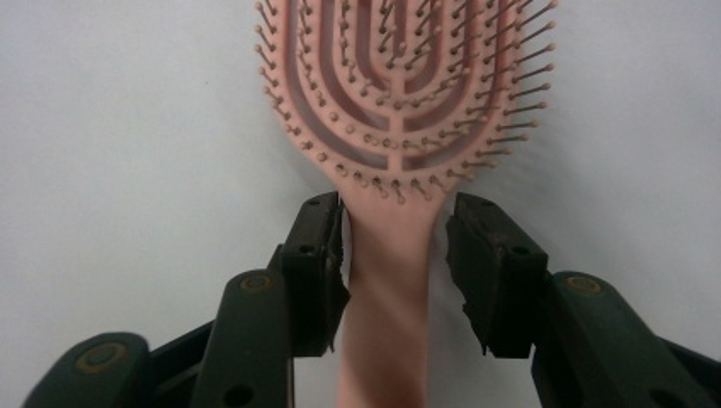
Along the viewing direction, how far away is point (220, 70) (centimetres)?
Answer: 10.6 centimetres
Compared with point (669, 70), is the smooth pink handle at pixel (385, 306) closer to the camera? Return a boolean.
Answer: true
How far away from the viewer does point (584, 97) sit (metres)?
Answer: 0.111 metres
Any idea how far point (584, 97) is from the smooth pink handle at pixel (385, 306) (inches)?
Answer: 3.4 inches
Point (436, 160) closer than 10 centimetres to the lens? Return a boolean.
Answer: true
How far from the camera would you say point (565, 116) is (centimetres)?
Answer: 11.1 centimetres
